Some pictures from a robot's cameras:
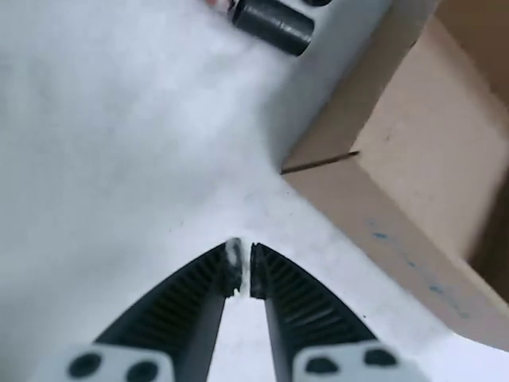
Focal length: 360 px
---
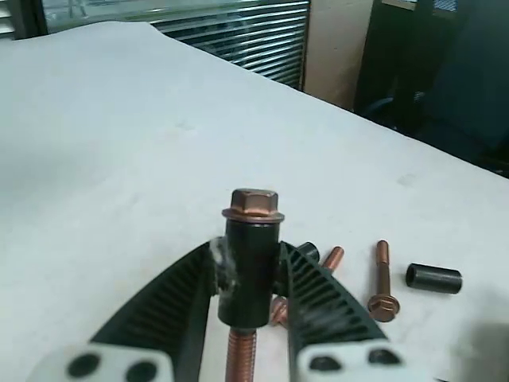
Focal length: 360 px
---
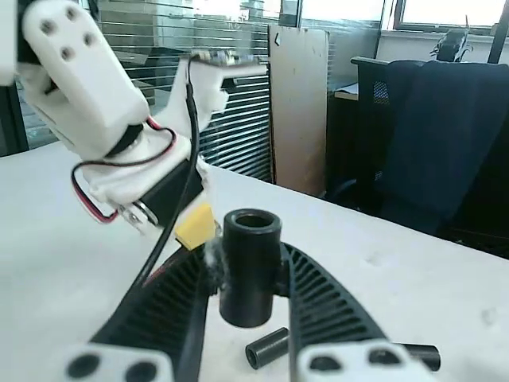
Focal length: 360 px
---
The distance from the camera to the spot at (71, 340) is 28.0 cm.
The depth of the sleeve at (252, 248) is 10.9 cm.
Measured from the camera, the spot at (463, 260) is 42.3 cm away.
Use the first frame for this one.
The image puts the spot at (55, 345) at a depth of 13.5 cm.
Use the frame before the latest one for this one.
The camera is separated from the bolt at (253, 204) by 11.8 cm.
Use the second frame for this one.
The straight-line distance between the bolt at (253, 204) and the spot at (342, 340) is 5.1 cm.
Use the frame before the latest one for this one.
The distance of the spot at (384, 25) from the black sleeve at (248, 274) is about 206.3 cm.
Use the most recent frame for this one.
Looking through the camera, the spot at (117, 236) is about 42.3 cm away.
